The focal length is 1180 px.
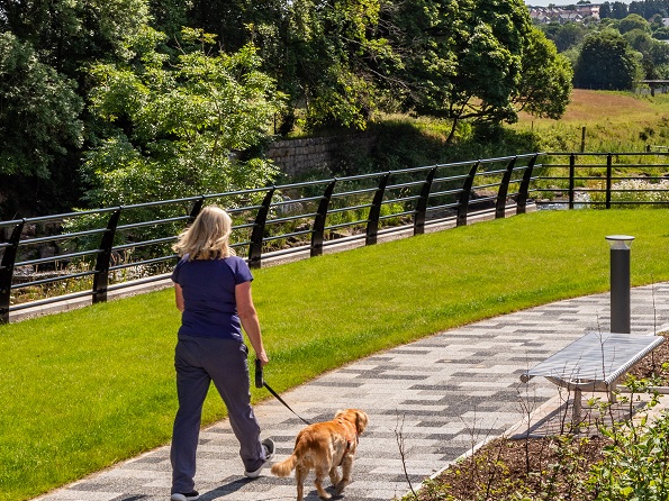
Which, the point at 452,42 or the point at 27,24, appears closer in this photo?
the point at 27,24

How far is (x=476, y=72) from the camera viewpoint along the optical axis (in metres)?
43.0

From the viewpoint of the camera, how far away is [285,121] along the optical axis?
128 ft

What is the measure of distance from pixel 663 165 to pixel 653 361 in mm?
16048

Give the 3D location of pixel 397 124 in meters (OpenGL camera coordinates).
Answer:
(2.50, 4.95, -46.24)

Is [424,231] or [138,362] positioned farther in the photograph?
[424,231]

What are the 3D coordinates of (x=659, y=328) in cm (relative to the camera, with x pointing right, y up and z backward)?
(325, -78, -1158)

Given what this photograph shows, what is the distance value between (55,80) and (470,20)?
19621 mm

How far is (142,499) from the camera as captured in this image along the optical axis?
7.69 meters

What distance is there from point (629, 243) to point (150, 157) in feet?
60.1

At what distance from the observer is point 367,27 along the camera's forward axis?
40.0 m

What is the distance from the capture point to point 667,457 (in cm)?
594

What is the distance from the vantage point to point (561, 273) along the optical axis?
16813 mm

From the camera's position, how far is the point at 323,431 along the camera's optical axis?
725cm

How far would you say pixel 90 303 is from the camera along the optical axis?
584 inches

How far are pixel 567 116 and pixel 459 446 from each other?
57887 mm

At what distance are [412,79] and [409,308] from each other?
90.6 feet

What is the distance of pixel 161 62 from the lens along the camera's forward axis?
95.7 ft

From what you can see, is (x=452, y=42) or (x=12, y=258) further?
(x=452, y=42)

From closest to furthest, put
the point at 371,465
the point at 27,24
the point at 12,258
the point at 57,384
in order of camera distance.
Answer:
the point at 371,465 < the point at 57,384 < the point at 12,258 < the point at 27,24

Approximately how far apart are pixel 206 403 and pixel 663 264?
8825 mm

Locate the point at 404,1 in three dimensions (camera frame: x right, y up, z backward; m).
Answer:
(2.45, 8.66, -41.09)

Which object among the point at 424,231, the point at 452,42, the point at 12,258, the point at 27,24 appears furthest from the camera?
the point at 452,42
